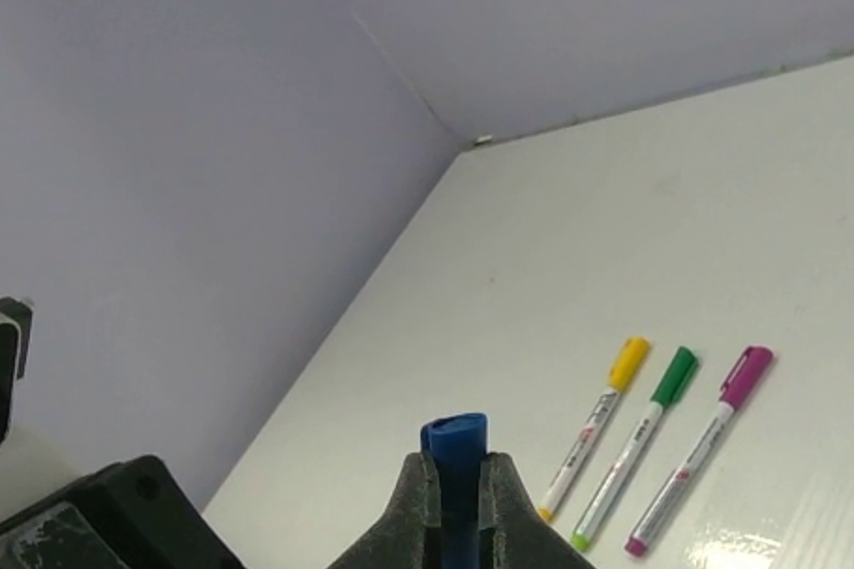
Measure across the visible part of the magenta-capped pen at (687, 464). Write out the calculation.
True size ≈ 13.9 cm
Opposite edges: (630, 554), (762, 348)
Size in pixels = √((762 - 630)² + (554 - 348)²) = 245 px
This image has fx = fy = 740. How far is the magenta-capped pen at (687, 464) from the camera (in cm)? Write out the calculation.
Distance from the camera = focal length × true size / size in pixels = 740 × 13.9 / 245 = 42.0 cm
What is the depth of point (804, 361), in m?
0.41
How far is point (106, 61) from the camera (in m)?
0.70
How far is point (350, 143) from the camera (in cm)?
86.7
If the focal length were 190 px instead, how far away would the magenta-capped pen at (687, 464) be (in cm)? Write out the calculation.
Distance from the camera = focal length × true size / size in pixels = 190 × 13.9 / 245 = 10.8 cm
